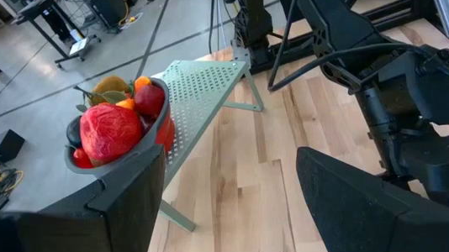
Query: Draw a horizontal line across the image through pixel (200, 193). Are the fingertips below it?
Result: Nope.
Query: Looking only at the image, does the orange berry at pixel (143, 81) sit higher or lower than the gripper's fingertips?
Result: Higher.
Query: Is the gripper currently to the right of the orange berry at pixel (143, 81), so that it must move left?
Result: Yep.
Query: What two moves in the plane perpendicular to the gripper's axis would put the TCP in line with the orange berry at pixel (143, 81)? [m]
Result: left 0.120 / down 0.059
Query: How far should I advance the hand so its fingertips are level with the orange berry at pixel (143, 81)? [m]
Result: 0.358
